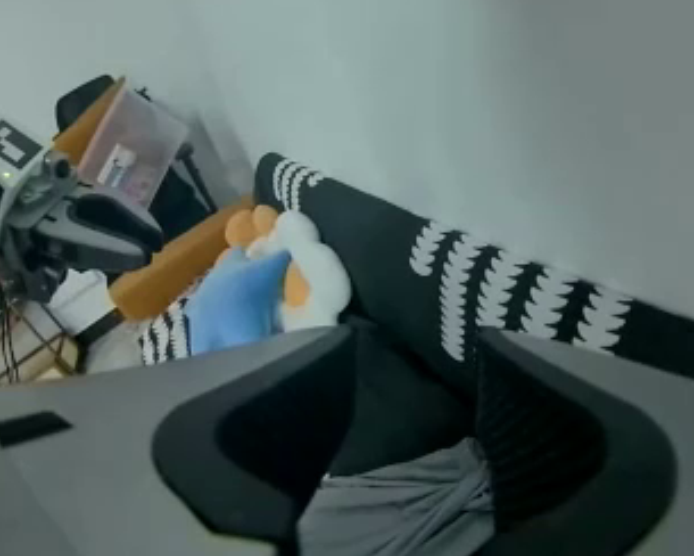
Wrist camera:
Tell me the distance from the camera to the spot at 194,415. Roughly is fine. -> The spot at 194,415 has a depth from the camera of 7 centimeters.
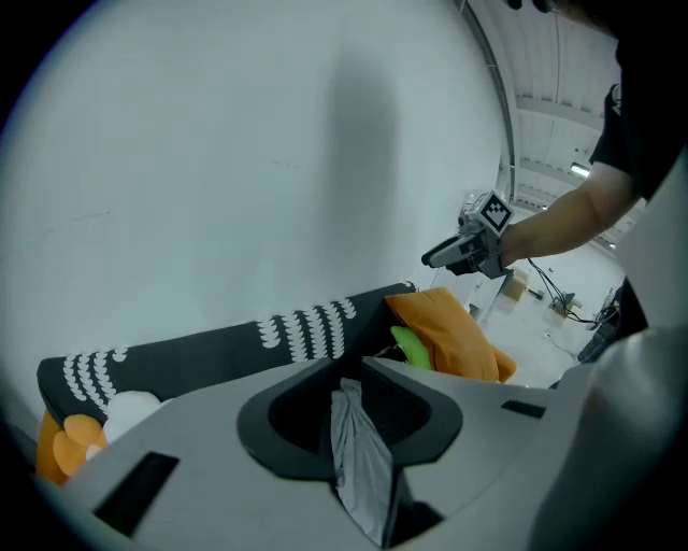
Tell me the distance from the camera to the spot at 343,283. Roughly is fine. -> The spot at 343,283 has a depth from the camera of 55 centimeters.
